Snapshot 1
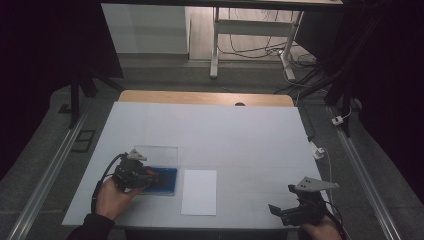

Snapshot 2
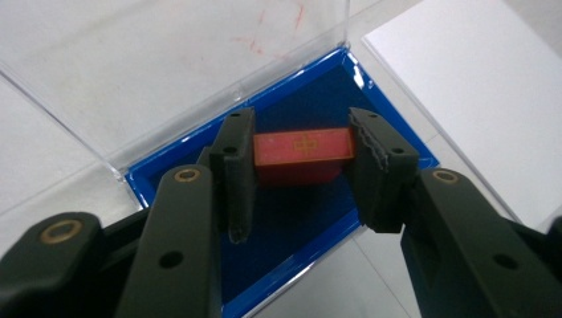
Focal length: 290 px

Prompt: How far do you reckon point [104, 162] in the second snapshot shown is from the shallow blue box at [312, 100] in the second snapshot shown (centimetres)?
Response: 11.2 cm

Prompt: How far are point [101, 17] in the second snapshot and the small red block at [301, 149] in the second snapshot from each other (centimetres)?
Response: 15.5 cm

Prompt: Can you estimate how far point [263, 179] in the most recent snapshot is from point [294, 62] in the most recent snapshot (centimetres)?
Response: 9.2 cm

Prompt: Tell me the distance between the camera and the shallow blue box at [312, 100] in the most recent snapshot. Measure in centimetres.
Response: 15.1 cm

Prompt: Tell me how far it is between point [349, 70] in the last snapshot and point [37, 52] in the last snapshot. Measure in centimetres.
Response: 17.2 cm

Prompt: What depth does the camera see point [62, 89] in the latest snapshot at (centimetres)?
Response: 15.4 cm

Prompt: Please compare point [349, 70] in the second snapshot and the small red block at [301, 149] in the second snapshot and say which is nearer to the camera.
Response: the small red block at [301, 149] in the second snapshot

